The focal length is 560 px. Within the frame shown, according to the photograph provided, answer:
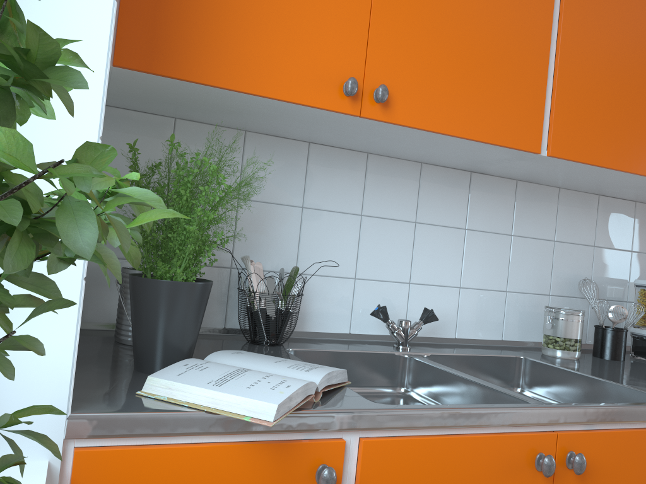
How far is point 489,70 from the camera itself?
1.36 meters

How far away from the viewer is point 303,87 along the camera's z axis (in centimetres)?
118

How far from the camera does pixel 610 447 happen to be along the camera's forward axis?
1094 mm

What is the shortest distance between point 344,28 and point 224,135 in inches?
17.5

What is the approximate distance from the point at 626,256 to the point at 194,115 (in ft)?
5.36

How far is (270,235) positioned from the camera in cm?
153

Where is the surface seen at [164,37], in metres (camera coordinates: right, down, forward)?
(-0.27, -0.38, 1.07)

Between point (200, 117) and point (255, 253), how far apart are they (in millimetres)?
386

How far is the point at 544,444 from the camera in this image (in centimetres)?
103

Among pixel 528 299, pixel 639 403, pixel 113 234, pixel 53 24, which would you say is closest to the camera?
pixel 113 234

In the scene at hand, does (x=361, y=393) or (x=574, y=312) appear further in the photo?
(x=574, y=312)

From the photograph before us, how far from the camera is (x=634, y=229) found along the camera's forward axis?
206cm

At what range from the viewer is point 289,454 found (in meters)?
0.84

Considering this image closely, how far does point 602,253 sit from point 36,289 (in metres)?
2.14

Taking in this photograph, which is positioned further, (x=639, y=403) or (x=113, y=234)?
(x=639, y=403)

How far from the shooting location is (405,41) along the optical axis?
1269 millimetres

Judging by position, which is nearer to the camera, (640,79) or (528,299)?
(640,79)

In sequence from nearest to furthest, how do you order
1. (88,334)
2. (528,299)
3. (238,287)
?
(88,334) < (238,287) < (528,299)

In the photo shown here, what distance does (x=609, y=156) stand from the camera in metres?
1.51

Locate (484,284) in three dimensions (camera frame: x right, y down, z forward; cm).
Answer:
(58, 16, 181)

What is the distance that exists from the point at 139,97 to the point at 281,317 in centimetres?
63

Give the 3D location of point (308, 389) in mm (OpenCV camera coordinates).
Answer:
(3, 240, 876)

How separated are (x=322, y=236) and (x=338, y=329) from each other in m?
0.28
